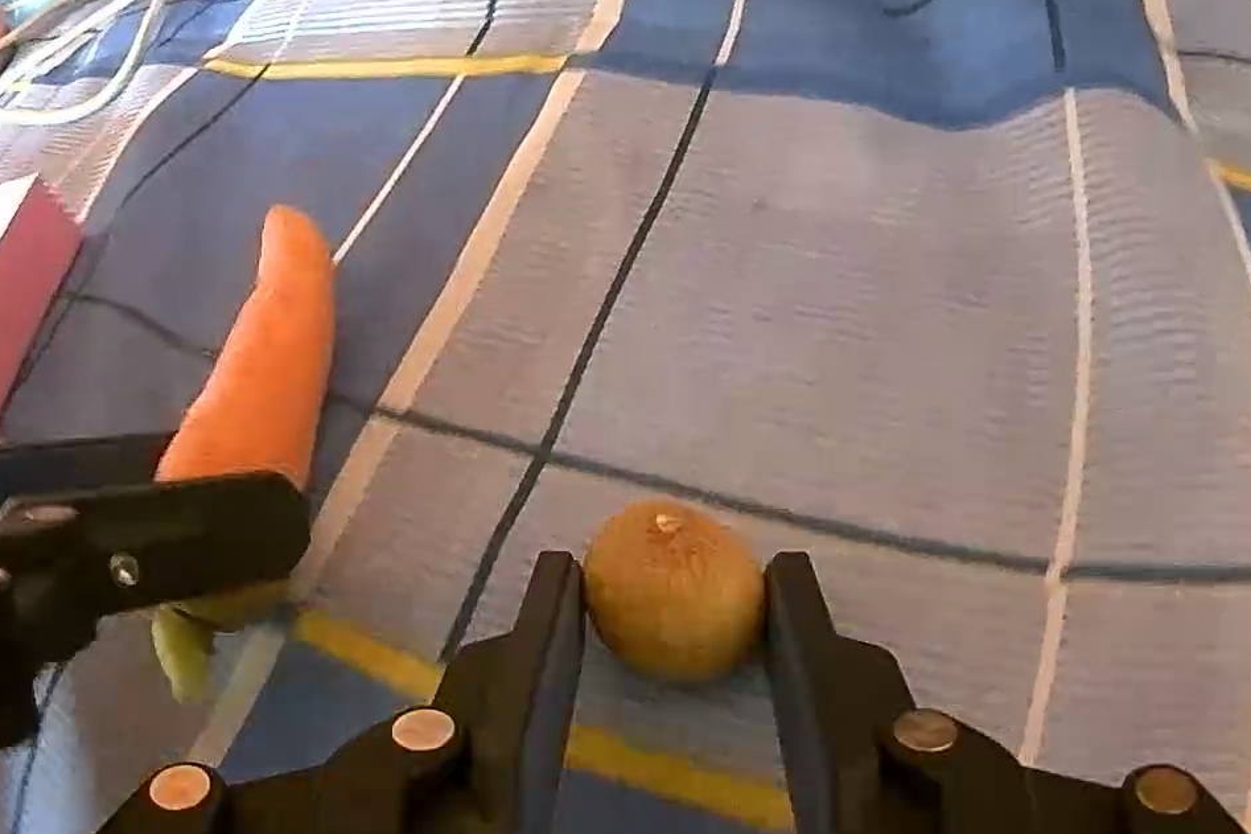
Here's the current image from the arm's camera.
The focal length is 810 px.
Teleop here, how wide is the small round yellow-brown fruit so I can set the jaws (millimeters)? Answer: 25 millimetres.
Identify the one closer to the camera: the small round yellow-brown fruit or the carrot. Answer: The small round yellow-brown fruit.
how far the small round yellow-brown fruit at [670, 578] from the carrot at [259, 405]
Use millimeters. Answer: 86 millimetres.
